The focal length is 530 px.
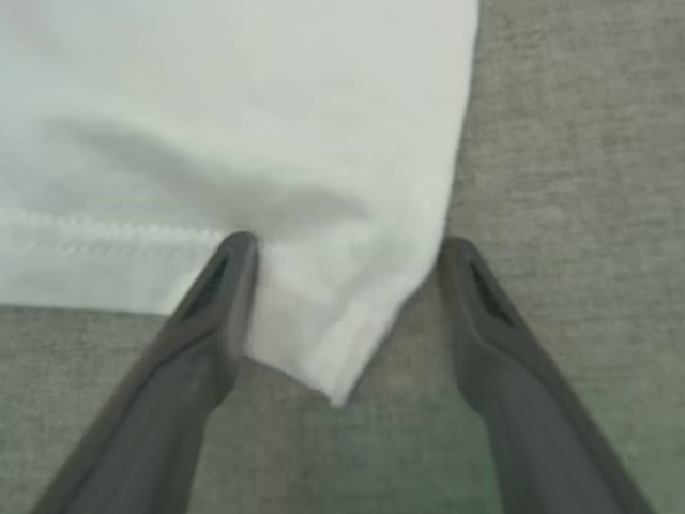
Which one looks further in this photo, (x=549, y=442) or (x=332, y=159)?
(x=332, y=159)

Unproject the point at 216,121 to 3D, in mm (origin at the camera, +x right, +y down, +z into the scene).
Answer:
(-23, -25, 96)

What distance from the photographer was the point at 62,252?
0.321ft

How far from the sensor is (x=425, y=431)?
0.300 feet

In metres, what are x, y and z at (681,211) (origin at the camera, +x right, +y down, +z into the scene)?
(0.061, -0.008, 0.091)

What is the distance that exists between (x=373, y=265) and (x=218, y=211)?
3.1cm

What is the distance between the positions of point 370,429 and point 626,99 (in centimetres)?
7.8

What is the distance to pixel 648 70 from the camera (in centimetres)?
9.7

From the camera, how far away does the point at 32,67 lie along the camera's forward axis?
98mm

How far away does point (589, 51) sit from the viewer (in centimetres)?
9.9

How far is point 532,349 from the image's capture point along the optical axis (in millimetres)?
79

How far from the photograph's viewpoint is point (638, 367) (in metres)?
0.088

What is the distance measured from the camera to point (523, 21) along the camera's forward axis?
0.336ft

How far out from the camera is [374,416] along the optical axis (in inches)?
3.67

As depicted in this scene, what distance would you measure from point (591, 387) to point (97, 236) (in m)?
0.092

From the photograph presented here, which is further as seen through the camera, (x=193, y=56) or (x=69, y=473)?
(x=193, y=56)

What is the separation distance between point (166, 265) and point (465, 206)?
0.189 feet

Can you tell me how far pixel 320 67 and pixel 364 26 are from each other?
1.3 cm

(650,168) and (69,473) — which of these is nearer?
(69,473)

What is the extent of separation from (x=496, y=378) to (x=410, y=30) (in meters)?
0.068

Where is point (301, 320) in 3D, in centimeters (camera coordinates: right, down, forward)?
(-0.7, 1.1, 9.6)
